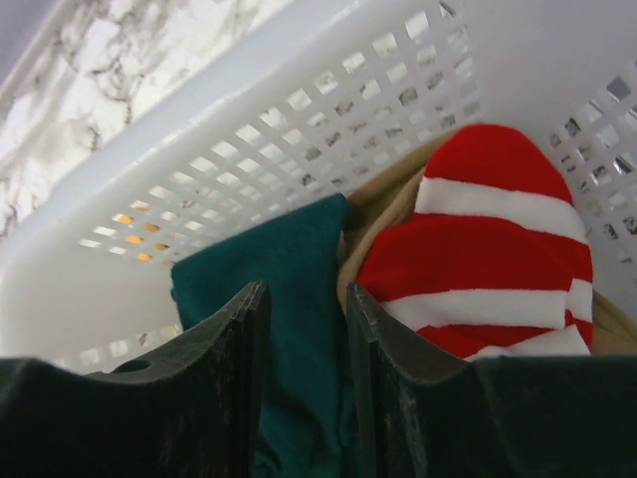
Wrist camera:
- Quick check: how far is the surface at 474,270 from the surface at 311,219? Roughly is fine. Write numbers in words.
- seven centimetres
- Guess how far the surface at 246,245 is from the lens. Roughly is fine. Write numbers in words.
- eighteen centimetres
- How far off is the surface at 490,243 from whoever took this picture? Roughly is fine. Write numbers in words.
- fourteen centimetres
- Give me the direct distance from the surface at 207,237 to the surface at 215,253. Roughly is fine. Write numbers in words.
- one centimetre
